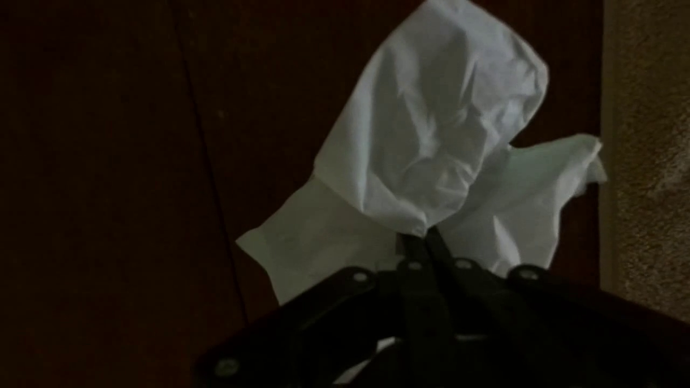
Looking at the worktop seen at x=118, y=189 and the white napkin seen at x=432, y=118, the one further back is the worktop.
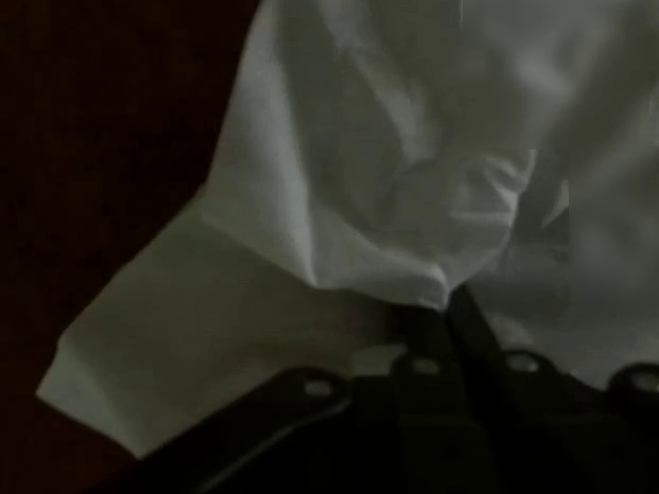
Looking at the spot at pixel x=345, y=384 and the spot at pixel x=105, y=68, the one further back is the spot at pixel x=105, y=68.
